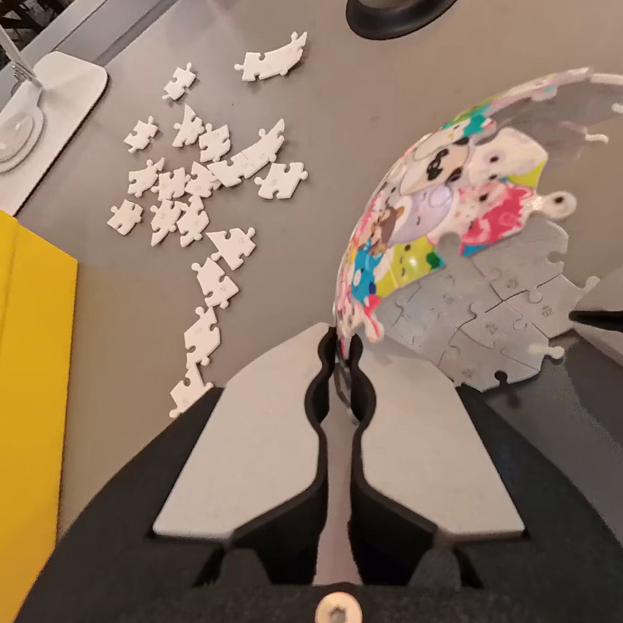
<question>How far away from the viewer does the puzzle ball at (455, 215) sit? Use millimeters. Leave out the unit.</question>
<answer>81</answer>
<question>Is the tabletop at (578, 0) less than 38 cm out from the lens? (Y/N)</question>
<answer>Y</answer>
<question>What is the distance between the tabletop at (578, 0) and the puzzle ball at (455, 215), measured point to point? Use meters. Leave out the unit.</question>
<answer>0.252</answer>
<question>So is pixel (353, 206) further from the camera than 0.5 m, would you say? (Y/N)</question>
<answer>N</answer>
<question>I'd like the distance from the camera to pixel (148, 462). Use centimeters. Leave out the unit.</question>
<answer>7.5</answer>
